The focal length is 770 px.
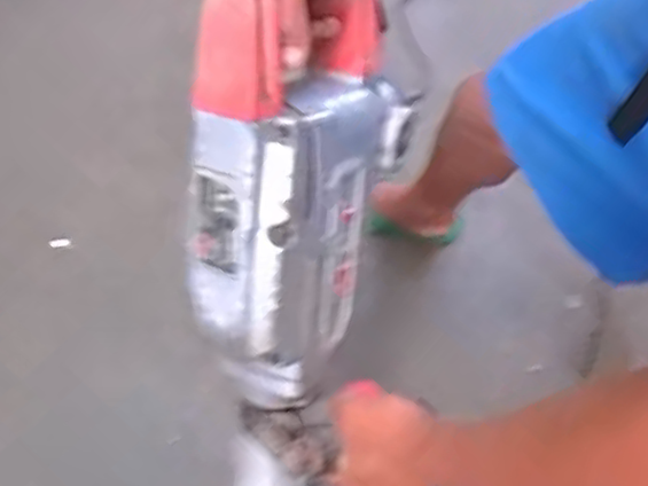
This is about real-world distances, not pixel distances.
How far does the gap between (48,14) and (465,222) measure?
99.2 cm

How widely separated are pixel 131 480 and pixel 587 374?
672mm

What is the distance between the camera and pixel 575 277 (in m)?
1.244

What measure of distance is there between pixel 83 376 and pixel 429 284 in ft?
1.769

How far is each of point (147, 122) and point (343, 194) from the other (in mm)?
1449

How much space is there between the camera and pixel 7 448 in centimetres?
92.5

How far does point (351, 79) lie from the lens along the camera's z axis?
65.3cm

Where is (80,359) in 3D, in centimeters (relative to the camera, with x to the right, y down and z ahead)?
(-32.6, 15.5, 99.6)

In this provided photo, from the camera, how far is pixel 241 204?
1.863 ft

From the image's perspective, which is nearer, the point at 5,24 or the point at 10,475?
the point at 10,475

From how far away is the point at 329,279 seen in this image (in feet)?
2.128

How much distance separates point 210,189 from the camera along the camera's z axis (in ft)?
1.913

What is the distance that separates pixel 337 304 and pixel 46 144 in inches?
52.93

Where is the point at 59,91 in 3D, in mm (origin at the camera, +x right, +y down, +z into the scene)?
(-607, -348, 1702)

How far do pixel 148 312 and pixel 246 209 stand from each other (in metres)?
0.510

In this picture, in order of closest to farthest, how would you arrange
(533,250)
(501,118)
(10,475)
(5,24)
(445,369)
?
(501,118) → (10,475) → (445,369) → (533,250) → (5,24)

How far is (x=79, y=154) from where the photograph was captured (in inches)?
75.13

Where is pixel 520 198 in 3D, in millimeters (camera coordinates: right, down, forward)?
(318, -73, 1302)

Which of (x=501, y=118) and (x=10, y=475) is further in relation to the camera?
(x=10, y=475)

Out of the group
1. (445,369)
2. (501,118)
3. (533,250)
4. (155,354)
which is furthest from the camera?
(533,250)

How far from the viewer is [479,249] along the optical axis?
1257mm

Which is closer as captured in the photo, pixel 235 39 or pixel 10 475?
pixel 235 39

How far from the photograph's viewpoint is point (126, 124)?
193.6 centimetres
